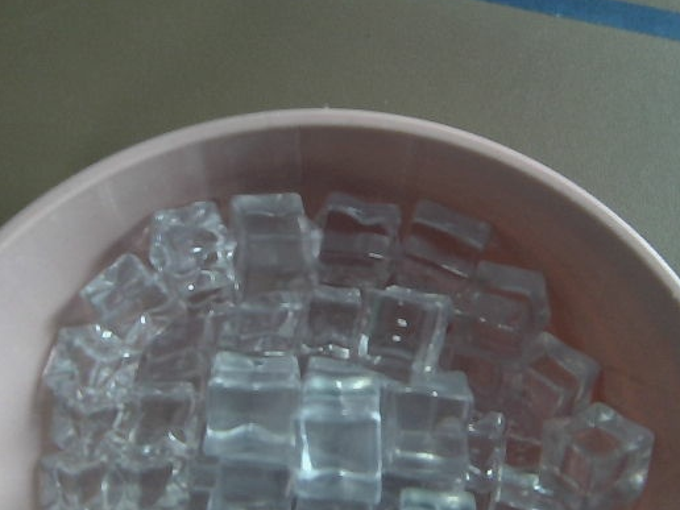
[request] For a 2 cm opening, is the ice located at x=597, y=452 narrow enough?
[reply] no
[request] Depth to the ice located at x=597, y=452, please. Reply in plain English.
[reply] It's about 17.0 cm away.
